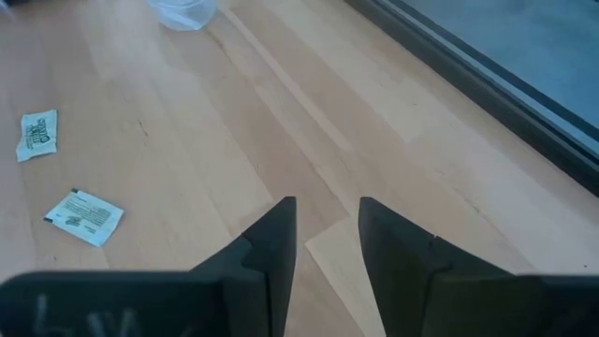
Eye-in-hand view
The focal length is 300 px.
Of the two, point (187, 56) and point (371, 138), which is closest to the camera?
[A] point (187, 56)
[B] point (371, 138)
B
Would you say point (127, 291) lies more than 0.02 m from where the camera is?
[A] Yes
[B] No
A
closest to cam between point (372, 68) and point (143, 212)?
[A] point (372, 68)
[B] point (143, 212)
B
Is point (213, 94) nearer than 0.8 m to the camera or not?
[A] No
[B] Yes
B
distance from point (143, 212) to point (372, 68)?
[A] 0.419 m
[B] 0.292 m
B
